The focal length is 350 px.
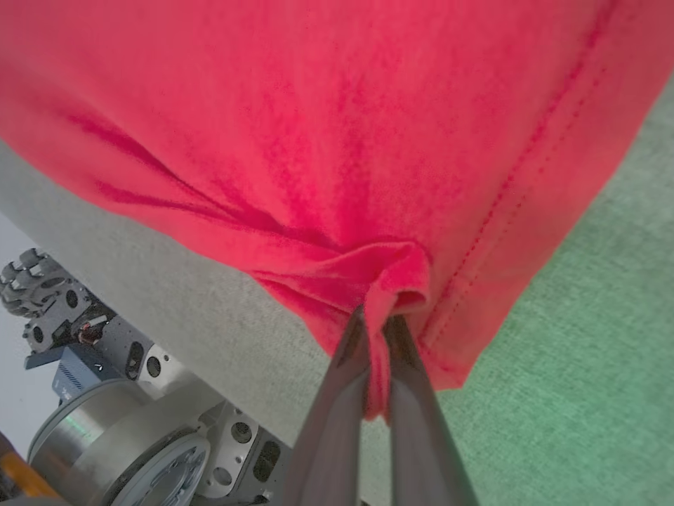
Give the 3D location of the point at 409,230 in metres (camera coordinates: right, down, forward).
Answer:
(0.019, -0.006, 0.088)

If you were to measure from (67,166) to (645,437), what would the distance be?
207 millimetres

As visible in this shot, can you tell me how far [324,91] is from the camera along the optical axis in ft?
0.285

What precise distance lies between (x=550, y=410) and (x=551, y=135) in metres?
0.075

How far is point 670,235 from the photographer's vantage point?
6.7 cm

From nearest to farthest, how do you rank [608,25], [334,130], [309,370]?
[608,25]
[334,130]
[309,370]

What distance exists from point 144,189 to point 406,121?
95 mm

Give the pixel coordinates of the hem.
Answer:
(401, 281)

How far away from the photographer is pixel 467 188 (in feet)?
0.264

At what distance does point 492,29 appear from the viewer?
0.067 m

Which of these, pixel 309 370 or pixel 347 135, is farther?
pixel 309 370

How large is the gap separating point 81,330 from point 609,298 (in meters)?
0.595

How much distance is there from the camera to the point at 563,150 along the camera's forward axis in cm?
6.9

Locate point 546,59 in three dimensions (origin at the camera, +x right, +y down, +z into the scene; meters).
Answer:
(0.043, -0.040, 0.066)

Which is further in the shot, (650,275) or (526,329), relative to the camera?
(526,329)

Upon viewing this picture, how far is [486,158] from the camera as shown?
0.077 meters

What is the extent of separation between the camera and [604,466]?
0.086 metres

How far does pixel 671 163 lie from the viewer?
64mm
